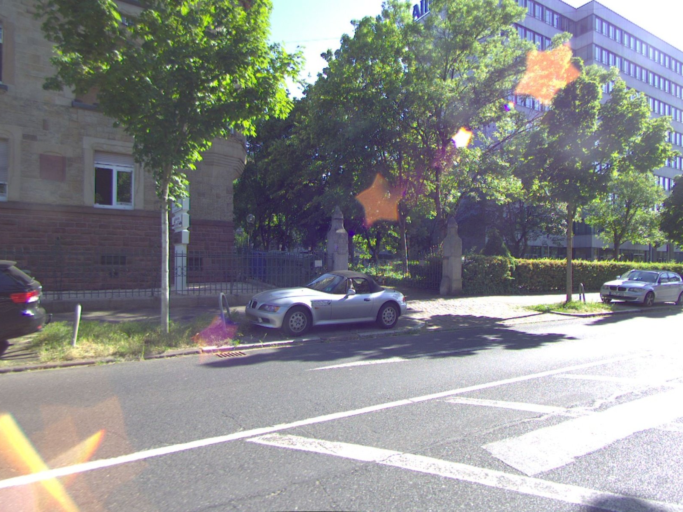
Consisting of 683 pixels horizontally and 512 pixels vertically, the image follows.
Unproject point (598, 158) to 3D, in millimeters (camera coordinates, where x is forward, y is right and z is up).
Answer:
(15855, 9305, 3386)

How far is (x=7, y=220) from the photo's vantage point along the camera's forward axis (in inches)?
502

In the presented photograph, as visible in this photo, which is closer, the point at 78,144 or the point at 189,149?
the point at 189,149

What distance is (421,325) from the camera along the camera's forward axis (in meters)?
10.5

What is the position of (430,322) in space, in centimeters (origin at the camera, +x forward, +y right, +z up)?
(1091, 226, -165)

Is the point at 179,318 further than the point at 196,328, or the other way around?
the point at 179,318

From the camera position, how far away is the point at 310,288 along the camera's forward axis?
9174 mm

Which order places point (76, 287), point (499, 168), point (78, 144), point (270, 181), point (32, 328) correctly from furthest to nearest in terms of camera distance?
point (270, 181)
point (499, 168)
point (78, 144)
point (76, 287)
point (32, 328)

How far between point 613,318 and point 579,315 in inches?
38.6

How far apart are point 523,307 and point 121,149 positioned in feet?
49.2

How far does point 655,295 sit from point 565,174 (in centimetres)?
725

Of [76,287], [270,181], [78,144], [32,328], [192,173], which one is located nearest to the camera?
[32,328]

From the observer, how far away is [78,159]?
13876 millimetres

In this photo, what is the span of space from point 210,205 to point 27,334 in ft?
38.4

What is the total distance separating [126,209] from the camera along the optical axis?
14.7 metres

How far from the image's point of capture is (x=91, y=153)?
14216 mm

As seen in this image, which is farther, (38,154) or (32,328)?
(38,154)

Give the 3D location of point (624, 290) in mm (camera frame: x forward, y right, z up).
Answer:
(17483, 11302, -1326)

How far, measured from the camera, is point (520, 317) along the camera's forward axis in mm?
12575

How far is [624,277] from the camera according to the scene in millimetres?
17925

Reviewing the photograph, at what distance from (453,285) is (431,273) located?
4.82ft

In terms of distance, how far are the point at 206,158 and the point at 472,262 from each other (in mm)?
12550

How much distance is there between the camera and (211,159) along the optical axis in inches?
720
